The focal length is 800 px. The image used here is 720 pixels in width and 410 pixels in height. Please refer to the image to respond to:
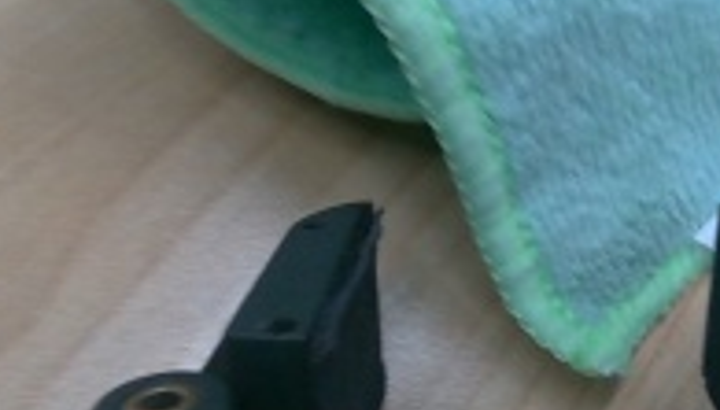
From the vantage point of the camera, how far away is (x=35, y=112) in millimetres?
129

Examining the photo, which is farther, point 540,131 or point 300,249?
point 540,131

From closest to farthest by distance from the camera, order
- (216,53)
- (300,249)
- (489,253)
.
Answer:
(300,249) < (489,253) < (216,53)

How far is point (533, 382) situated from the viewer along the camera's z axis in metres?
0.109

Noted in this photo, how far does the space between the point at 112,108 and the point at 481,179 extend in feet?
0.189

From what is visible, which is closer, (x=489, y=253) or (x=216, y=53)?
(x=489, y=253)

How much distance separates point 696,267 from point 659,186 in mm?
14

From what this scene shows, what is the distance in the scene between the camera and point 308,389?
2.88 inches

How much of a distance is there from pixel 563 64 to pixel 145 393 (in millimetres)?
71

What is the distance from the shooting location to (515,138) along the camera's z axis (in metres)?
0.110

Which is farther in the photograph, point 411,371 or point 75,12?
point 75,12

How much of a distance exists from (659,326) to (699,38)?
0.046m

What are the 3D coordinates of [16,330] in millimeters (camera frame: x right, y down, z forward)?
(-45, 17, 114)

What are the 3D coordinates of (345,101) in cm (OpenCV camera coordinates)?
(-0.2, -1.5, 12.4)

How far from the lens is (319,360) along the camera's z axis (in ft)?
0.243

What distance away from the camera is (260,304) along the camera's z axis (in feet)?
0.262

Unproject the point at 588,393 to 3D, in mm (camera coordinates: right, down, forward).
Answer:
(32, 27, 109)

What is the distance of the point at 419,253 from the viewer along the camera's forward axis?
0.119 m

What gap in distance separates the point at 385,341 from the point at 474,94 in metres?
0.036

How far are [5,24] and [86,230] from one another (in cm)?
3.9

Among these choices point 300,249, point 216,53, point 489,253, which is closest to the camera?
point 300,249

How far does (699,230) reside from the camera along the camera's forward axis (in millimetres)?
118

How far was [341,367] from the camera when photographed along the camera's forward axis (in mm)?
81
